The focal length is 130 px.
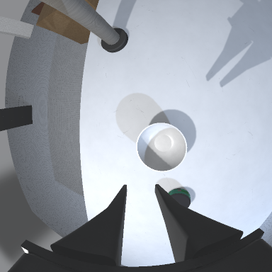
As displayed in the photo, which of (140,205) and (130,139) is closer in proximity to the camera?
(130,139)

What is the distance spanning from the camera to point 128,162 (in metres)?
0.41

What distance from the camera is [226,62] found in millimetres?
249

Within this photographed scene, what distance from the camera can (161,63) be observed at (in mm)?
309

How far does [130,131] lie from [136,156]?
8.4 cm

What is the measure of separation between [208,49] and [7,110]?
2.42 metres

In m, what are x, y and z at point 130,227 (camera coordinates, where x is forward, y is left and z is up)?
(0.497, 0.024, -0.442)

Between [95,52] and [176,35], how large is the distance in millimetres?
274

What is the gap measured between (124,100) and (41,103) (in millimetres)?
1935

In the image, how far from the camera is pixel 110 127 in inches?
15.86

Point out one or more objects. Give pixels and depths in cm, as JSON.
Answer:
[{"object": "can", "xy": [181, 196], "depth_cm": 34.4}, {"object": "bowl", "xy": [161, 147], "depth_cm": 36.1}]

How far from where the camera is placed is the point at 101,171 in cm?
45.7

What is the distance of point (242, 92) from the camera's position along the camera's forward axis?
0.25 m

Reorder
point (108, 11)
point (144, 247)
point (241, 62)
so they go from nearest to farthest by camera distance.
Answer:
point (241, 62) → point (108, 11) → point (144, 247)

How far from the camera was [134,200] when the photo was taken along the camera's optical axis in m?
0.44

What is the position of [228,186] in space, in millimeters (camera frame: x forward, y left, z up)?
(322, -313, -169)

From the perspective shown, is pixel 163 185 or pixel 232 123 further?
pixel 163 185

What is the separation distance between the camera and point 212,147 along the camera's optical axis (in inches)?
12.52
